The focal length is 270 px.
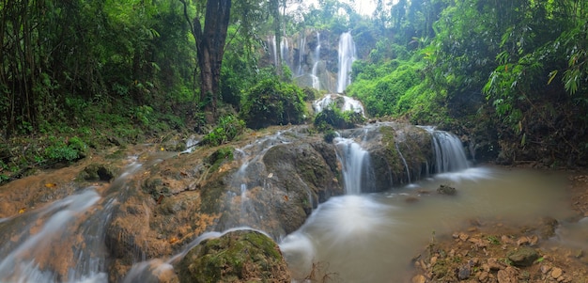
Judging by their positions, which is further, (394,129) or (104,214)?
(394,129)

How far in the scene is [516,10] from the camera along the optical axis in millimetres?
6496

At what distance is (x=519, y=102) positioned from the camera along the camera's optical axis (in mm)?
6867

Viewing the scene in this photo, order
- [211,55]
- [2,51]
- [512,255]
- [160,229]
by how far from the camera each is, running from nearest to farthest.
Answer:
[512,255] < [160,229] < [2,51] < [211,55]

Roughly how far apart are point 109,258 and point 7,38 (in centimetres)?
466

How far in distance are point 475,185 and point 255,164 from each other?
5140 millimetres

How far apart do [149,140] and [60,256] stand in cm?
516

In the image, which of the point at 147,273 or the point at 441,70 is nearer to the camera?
the point at 147,273

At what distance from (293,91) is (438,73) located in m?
5.65

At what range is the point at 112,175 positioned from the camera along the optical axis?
4801 millimetres

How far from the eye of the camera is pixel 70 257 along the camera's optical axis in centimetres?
340

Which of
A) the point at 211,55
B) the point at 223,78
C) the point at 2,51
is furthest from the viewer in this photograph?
the point at 223,78

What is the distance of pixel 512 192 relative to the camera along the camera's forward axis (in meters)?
5.64

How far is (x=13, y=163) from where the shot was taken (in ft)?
15.9

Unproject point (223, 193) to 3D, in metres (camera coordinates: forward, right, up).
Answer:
(4.53, -1.17, -0.86)

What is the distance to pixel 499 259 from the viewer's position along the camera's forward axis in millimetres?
3154

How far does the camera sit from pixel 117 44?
808 cm

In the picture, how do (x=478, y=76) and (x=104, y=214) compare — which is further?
(x=478, y=76)

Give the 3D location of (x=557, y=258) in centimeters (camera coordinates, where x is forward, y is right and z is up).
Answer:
(309, 298, -132)

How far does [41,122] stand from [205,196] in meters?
4.34

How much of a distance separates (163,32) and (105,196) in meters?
7.71

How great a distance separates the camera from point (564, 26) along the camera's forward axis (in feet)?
19.2

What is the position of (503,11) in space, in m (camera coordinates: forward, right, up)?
(6.75, 5.18, 3.20)
